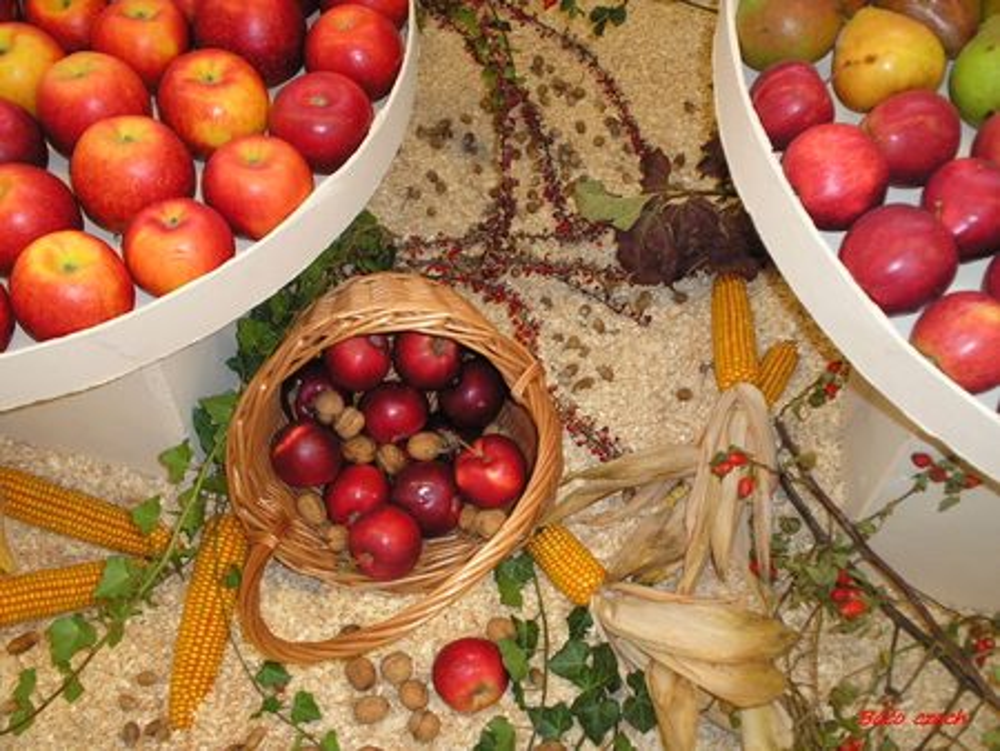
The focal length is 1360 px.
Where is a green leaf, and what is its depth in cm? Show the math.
Pixel: (607, 205)
Edge pixels: (574, 194), (641, 214)
Span in pixels = √((641 - 574)² + (214 - 194)²) = 70 px
True span ≈ 5.5 cm
Distance = focal length · true span / span in pixels = 1360 · 5.5 / 70 = 106.9 cm
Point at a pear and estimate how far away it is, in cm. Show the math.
Pixel: (885, 58)
Edge pixels: (834, 72), (941, 45)
Span in pixels = √((941 - 834)² + (72 - 45)²) = 110 px
True span ≈ 6.9 cm
Distance = focal length · true span / span in pixels = 1360 · 6.9 / 110 = 85.3 cm
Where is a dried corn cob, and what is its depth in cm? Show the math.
Pixel: (205, 618)
Edge pixels: (178, 729), (230, 514)
Span in pixels = √((230 - 178)² + (729 - 514)²) = 221 px
True span ≈ 15.5 cm
Distance = focal length · true span / span in pixels = 1360 · 15.5 / 221 = 95.4 cm
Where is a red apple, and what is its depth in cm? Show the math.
Pixel: (130, 169)
Edge pixels: (74, 187), (187, 152)
Span in pixels = √((187 - 74)² + (187 - 152)²) = 118 px
True span ≈ 7.5 cm
Distance = focal length · true span / span in pixels = 1360 · 7.5 / 118 = 86.4 cm
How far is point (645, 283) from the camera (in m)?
1.144
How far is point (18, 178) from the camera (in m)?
0.843
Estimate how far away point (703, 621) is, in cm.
92.3
